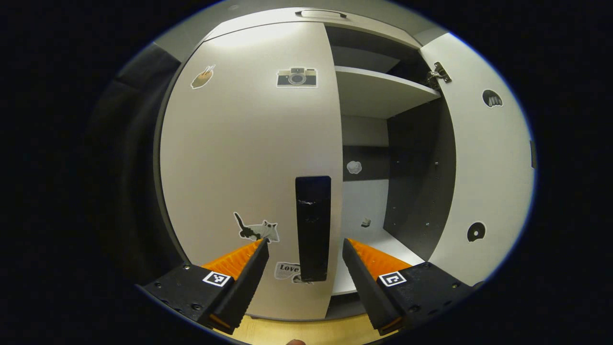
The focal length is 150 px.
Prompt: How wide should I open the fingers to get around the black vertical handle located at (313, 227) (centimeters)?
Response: 2.9 cm

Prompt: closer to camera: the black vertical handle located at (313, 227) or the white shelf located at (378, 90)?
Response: the black vertical handle

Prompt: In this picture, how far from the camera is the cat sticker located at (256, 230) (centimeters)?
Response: 16.5 cm

